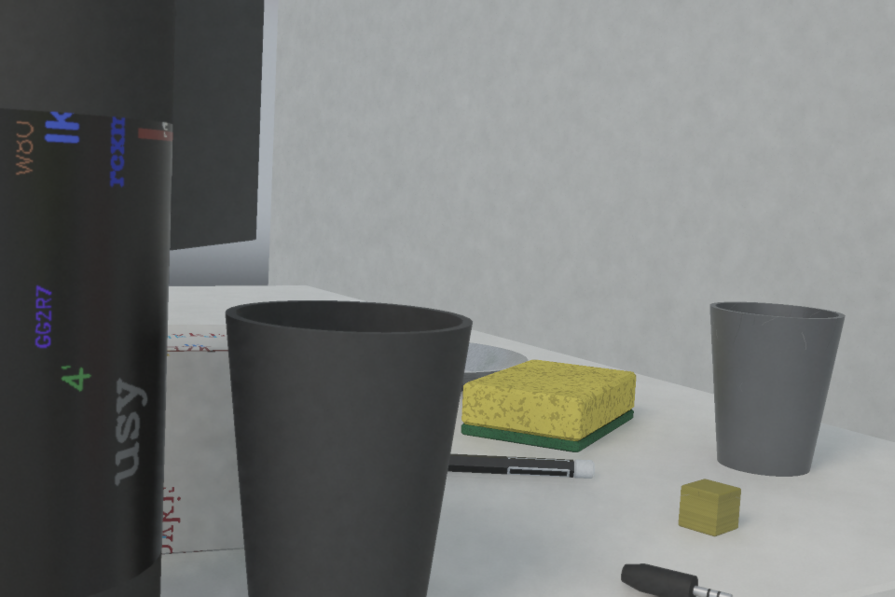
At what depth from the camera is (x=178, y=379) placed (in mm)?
411

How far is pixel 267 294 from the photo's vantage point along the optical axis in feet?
4.167

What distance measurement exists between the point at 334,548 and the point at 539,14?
3829 millimetres

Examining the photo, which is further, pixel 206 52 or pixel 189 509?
pixel 206 52

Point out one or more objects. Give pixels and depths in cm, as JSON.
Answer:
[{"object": "cube", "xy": [709, 506], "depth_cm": 47.4}, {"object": "sponge", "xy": [548, 404], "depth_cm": 61.1}]

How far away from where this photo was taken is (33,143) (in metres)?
0.250

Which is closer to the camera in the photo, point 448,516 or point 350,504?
point 350,504

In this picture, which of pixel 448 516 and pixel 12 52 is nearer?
pixel 12 52

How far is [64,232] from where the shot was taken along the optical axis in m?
0.257

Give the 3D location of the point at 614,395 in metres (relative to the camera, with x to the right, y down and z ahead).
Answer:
(0.098, 0.057, 0.659)

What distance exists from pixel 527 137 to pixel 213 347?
3.697 metres

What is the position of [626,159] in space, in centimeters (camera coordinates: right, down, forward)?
(58.4, -45.0, 365.6)

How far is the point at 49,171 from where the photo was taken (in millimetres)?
253

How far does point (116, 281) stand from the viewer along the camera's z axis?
0.882ft

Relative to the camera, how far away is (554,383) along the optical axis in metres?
0.645

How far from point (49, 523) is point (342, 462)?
82mm

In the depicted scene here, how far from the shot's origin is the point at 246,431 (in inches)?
12.83

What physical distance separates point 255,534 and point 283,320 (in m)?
0.073
